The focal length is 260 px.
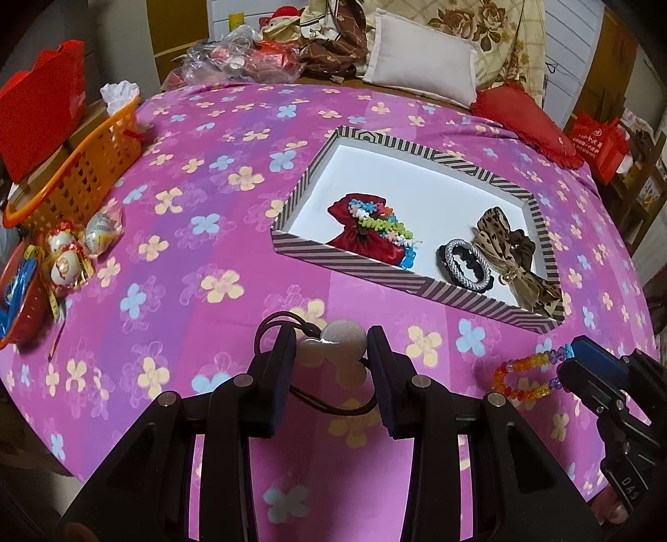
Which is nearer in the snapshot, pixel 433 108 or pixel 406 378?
pixel 406 378

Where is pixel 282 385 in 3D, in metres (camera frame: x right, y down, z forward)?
(-0.017, 0.040, 0.085)

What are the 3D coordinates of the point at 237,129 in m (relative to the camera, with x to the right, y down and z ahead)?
(-0.169, -0.263, 0.396)

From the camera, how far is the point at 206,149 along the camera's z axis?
359 mm

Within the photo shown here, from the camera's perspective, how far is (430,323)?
22.5 cm

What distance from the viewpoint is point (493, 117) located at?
56.2 centimetres

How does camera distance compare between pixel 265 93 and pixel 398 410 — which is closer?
pixel 398 410

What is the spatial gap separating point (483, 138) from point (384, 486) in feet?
2.137

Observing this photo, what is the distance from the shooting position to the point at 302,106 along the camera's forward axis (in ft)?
1.442

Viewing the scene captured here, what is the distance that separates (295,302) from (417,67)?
857 millimetres

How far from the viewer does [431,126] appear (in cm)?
40.4

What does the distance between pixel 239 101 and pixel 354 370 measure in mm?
612

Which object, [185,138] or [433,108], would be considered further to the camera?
[433,108]

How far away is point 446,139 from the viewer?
415mm

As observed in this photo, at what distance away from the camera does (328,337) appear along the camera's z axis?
12.2cm

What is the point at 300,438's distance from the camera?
0.552 feet

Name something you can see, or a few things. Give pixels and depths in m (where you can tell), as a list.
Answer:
- beaded bracelet [521,375]
- orange basket [96,163]
- red bowl [24,310]
- striped tray [292,246]: 0.235 m
- red cushion [525,121]: 0.506 m
- white bobble hair tie [334,348]
